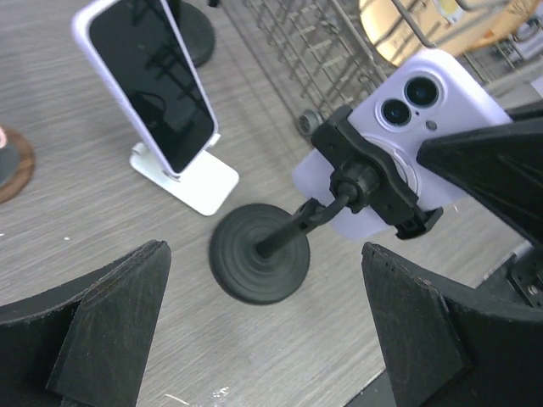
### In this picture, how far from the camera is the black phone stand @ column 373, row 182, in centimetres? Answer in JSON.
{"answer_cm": 18.6}

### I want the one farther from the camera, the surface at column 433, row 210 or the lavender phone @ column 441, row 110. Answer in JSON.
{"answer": "surface at column 433, row 210"}

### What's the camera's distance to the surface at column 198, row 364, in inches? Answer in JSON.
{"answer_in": 12.6}

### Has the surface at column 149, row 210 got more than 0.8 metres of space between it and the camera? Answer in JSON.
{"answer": false}

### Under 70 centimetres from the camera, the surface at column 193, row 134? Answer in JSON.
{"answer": true}

